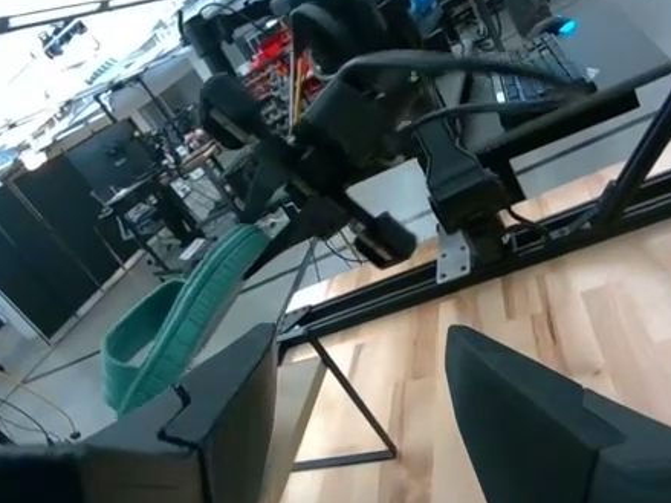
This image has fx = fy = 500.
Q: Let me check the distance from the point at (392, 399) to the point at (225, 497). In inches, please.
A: Roughly 21.8 inches
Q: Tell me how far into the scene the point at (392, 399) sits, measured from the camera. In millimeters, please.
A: Roughly 594 millimeters
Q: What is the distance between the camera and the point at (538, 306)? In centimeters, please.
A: Roughly 59.3 centimeters
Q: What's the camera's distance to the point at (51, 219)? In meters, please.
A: Roughly 4.685 meters
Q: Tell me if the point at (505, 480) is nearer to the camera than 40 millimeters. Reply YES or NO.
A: NO
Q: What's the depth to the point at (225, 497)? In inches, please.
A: Roughly 2.6 inches
